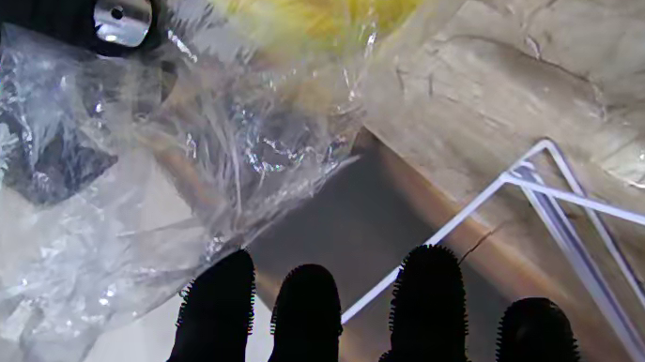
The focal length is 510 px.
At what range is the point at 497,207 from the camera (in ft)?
1.541

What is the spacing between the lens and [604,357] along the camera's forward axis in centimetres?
44.7

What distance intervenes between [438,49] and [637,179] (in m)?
0.136

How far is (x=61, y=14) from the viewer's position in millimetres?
125

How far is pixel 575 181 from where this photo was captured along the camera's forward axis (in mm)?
290

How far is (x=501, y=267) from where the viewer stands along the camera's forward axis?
504 mm

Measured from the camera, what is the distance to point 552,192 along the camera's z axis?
30.1cm

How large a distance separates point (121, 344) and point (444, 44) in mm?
442

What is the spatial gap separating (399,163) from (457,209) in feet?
0.286

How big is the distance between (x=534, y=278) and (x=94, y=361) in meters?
0.457

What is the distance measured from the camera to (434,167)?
507 mm

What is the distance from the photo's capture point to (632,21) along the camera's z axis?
183 millimetres

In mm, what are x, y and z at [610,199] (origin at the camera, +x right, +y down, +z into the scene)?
(146, 10, 271)

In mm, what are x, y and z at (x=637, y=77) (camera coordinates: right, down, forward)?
(116, -38, 199)

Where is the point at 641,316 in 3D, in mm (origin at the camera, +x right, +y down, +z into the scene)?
(212, 91, 348)

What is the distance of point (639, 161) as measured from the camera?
22.3cm

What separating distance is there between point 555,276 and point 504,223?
64mm

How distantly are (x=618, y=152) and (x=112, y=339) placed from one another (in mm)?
503
